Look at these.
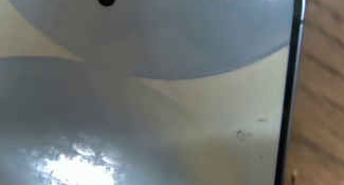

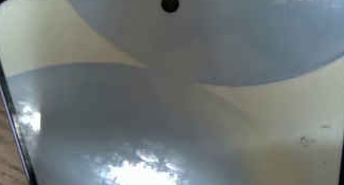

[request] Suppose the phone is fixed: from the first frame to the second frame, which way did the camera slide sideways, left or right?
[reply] Left
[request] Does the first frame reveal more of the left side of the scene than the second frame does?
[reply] No
